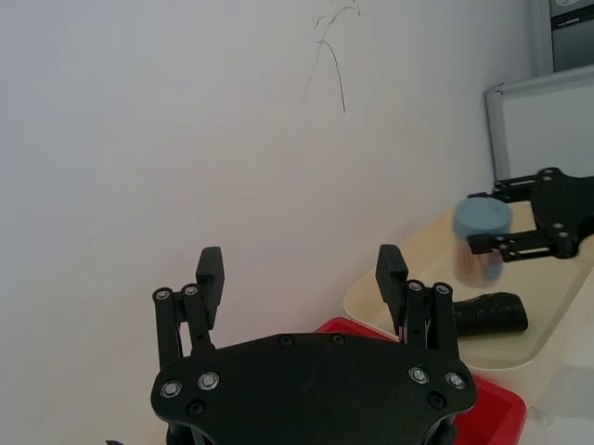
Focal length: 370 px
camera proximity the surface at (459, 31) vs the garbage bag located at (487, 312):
the garbage bag located at (487, 312)
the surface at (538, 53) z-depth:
87.9 centimetres
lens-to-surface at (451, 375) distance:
10.3 centimetres
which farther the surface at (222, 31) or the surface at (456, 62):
the surface at (456, 62)
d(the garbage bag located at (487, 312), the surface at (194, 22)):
49.4 centimetres
